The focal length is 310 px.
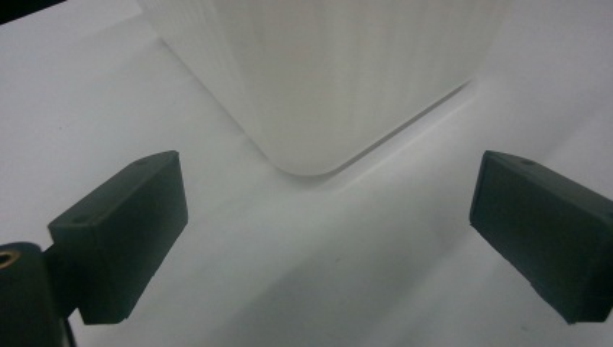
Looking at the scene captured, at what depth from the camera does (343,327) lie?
111 mm

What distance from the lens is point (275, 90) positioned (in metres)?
0.102

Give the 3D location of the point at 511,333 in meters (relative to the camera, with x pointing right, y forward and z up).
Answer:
(0.067, 0.103, -0.053)

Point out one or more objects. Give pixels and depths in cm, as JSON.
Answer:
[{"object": "container", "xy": [326, 71], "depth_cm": 10.1}]

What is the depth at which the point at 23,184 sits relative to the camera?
6.85 inches

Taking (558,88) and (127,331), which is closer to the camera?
(127,331)

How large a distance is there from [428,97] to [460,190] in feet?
0.159

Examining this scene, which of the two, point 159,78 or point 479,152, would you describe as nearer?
point 479,152

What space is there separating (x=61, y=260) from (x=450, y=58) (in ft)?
0.511

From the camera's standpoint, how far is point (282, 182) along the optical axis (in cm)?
15.3

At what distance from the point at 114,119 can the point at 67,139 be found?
0.099ft

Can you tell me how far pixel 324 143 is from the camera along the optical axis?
0.128 metres

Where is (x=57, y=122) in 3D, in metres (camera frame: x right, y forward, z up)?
(-0.166, 0.207, 0.034)

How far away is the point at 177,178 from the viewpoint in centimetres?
9.1

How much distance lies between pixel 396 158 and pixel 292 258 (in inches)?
2.76

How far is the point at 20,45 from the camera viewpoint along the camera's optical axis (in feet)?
0.928

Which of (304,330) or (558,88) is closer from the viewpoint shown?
(304,330)

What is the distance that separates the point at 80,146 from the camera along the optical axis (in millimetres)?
188
